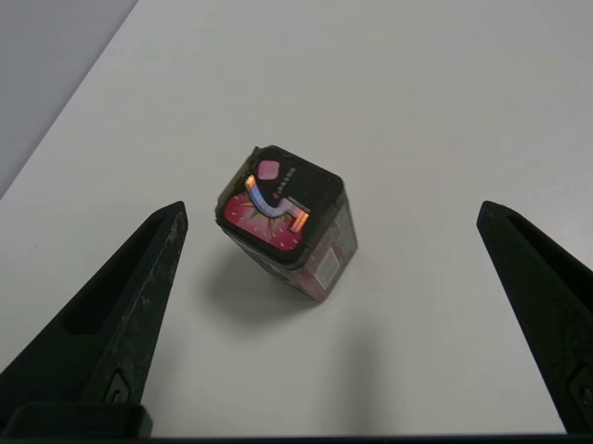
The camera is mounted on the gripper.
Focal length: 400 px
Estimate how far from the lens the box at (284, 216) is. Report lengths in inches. 6.4 inches
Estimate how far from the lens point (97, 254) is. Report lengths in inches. 10.8 inches
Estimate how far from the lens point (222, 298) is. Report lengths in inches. 9.5 inches
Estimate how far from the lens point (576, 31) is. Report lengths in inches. 10.4 inches
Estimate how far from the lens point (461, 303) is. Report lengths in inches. 8.4 inches
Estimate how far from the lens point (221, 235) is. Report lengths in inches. 10.2 inches
